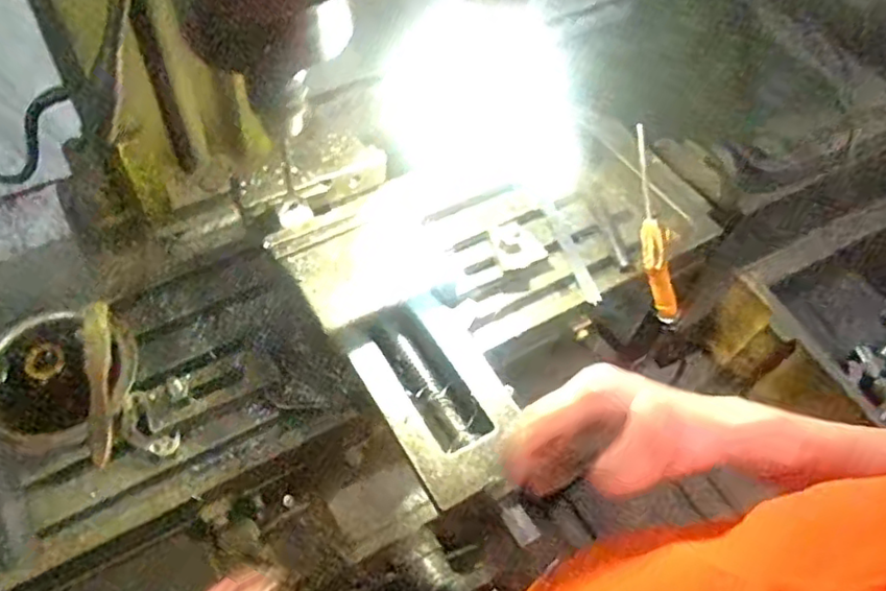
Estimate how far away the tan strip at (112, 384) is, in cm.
55.9
